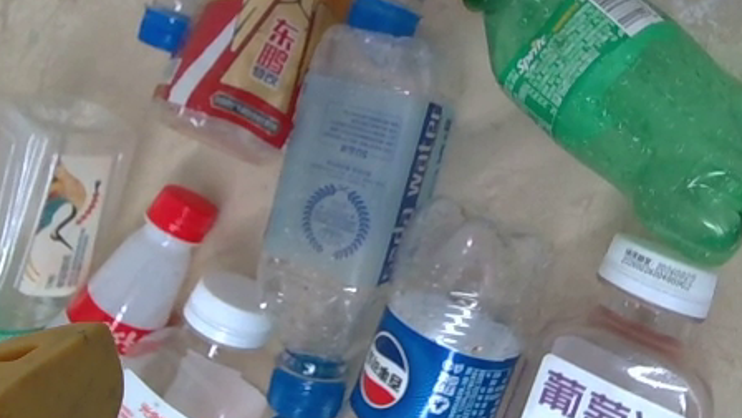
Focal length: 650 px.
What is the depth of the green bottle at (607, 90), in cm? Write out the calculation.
Real size ~ 5.8 cm
Edge pixels: (557, 142), (674, 22)
Size in the image = sqrt((674 - 557)**2 + (142 - 22)**2) = 168 px
Distance = focal length * real size / size in the image = 650 * 5.8 / 168 = 22.4 cm
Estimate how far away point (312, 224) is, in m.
0.26
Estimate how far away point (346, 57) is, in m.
0.26
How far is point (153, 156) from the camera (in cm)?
35.4
